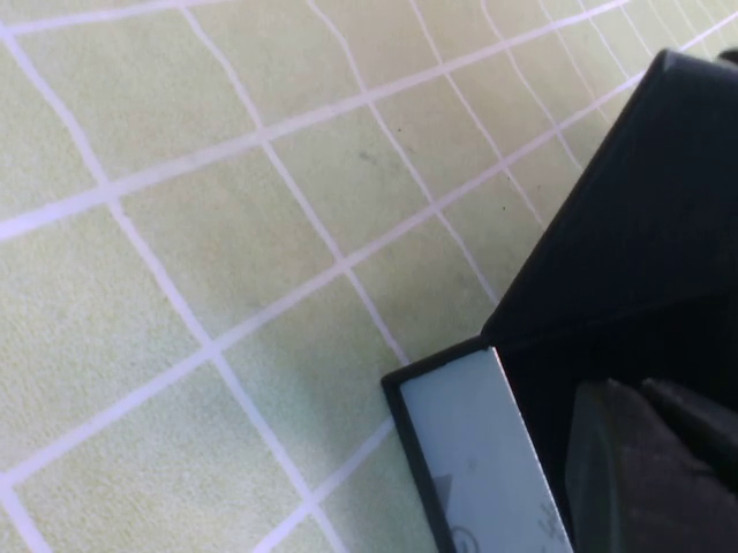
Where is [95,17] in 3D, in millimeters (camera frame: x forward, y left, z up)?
(171, 66, 66)

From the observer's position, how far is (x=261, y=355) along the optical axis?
0.159m

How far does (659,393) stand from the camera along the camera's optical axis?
104 millimetres

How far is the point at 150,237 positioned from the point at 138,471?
50 mm

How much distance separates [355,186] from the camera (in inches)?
7.90

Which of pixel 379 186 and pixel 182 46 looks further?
pixel 379 186

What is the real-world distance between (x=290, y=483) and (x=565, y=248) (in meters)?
0.077

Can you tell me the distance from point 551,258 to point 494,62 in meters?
0.159

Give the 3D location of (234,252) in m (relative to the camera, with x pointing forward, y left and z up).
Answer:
(0.166, 0.031, 0.008)

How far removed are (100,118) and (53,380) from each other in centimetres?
6.2

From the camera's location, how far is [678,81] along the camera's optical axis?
11.9 cm

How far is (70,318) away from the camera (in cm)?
13.8

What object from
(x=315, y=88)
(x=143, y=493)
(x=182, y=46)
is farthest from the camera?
(x=315, y=88)

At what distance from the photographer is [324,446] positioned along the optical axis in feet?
0.528

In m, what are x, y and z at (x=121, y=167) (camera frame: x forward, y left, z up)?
(0.156, 0.054, 0.026)

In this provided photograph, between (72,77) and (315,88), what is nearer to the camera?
(72,77)

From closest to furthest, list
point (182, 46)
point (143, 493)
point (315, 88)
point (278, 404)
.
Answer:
point (143, 493)
point (278, 404)
point (182, 46)
point (315, 88)

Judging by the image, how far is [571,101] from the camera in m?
0.311

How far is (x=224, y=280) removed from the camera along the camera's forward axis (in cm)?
16.1

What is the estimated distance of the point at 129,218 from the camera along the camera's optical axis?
0.501 feet

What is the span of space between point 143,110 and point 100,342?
0.196 feet
